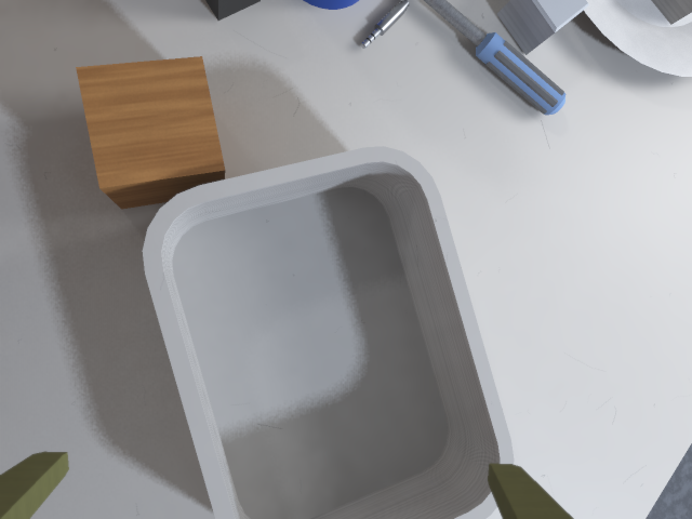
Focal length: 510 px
<question>Which one is farther, camera-wise: the cube seen at column 150, row 129 or the screwdriver seen at column 506, row 62?</question>
<answer>the screwdriver</answer>
<question>Measure how far the plug seen at column 386, row 22 and the cube seen at column 150, row 129 are from each other.</question>
<answer>146 mm</answer>
<question>what depth is the plug seen at column 386, row 22 at</question>
<answer>278 mm</answer>
<question>Answer this for the image: pixel column 134, row 325 closer to the camera than pixel column 422, row 61?</question>
<answer>yes</answer>
<question>What distance is pixel column 380, row 27 from the camera at?</question>
<answer>278 mm</answer>
<question>How far off is the bin seen at column 327, row 343 from whoever took this picture?</question>
<answer>261 mm</answer>
